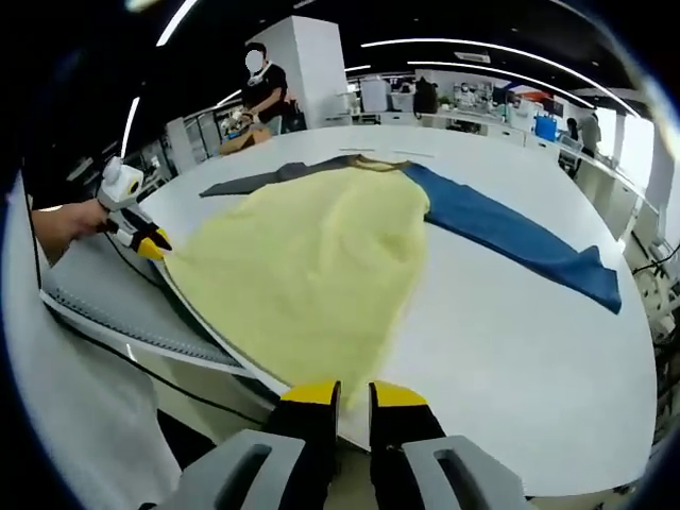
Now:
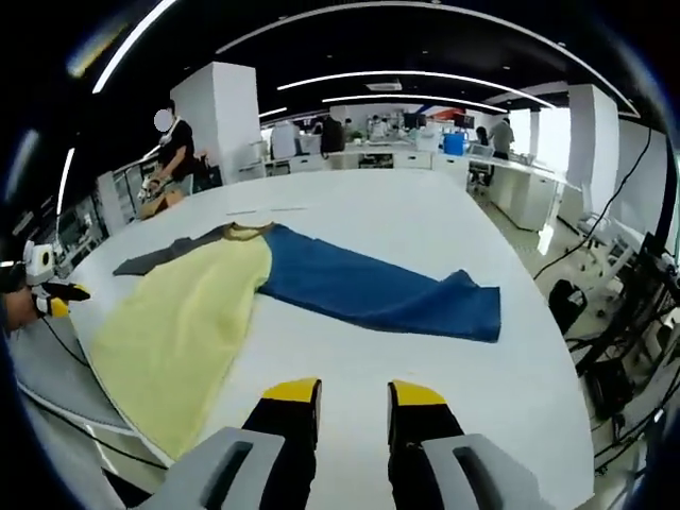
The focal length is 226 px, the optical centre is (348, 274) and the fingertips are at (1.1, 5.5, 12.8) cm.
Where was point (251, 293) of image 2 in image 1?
[421, 217]
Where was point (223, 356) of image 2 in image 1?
[402, 276]
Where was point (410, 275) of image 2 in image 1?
[555, 239]
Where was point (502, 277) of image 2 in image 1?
[614, 264]
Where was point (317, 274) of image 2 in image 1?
[479, 215]
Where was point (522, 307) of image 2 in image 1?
[629, 295]
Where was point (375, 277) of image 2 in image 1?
[528, 232]
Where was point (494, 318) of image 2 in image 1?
[616, 295]
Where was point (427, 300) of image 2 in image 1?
[574, 264]
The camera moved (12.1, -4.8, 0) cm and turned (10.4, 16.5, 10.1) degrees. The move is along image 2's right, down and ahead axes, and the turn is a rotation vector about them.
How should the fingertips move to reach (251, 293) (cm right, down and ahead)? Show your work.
Same point in image 1: (421, 217)
Lens distortion: too large to triangulate
Depth by eye ≈ 26.2 cm
Right of the camera ≈ -12.2 cm
Down from the camera ≈ 2.4 cm
From the fingertips = (right, down, depth) - fingertips = (-12.2, 2.4, 26.2) - (1.1, 5.5, 12.8) = (-13.3, -3.1, 13.4) cm
Between the fingers? no
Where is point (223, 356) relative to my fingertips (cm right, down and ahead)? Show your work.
Same point in image 1: (402, 276)
Lens distortion: too large to triangulate
Depth by eye ≈ 19.3 cm
Right of the camera ≈ -12.7 cm
Down from the camera ≈ 8.3 cm
From the fingertips = (right, down, depth) - fingertips = (-12.7, 8.3, 19.3) - (1.1, 5.5, 12.8) = (-13.8, 2.8, 6.5) cm
Between the fingers? no
